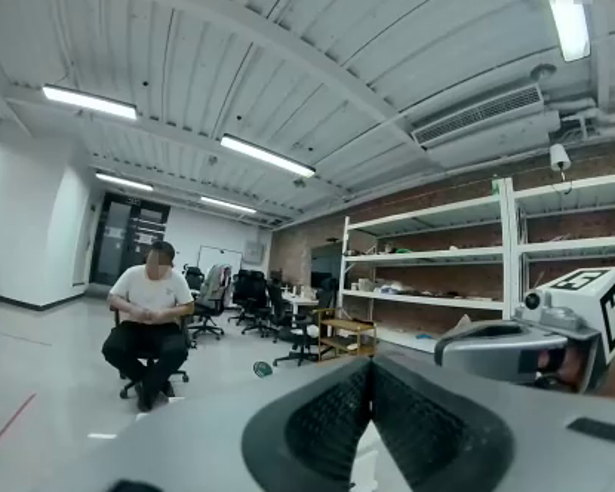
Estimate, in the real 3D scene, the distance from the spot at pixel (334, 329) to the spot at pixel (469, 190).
2.40 m
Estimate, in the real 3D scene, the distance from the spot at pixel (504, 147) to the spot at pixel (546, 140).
0.43 m
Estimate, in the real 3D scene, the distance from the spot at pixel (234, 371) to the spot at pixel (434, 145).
3.34 m
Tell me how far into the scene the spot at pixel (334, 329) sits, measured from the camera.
2.76 m
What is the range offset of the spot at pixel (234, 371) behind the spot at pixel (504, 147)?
0.86 m
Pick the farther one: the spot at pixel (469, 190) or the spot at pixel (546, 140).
the spot at pixel (469, 190)
